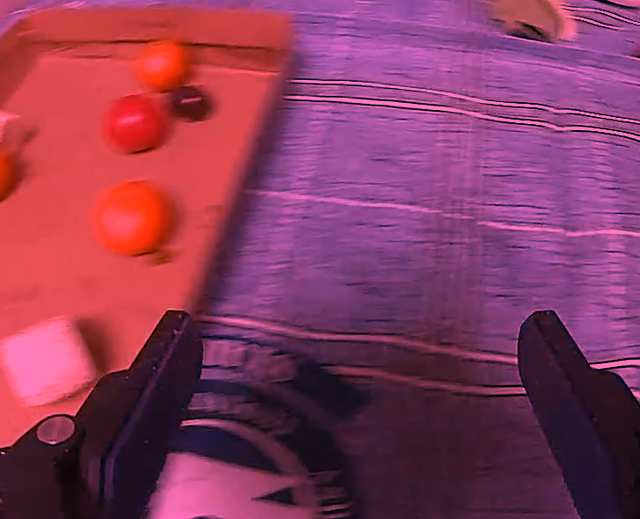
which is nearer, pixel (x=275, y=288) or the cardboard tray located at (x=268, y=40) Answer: pixel (x=275, y=288)
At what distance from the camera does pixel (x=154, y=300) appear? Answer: 0.227 meters
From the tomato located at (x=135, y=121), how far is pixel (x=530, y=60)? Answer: 0.238 meters
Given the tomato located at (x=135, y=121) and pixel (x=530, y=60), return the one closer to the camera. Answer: the tomato located at (x=135, y=121)
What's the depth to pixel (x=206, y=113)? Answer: 0.285 meters
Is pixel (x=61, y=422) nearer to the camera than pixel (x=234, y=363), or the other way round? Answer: pixel (x=61, y=422)
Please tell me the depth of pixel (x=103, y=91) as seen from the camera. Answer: 0.307 meters
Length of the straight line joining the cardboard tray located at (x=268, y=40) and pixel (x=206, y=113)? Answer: 0.055 meters
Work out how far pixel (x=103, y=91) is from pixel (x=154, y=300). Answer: 0.158 meters
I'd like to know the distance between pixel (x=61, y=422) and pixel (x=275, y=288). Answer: 0.154 meters
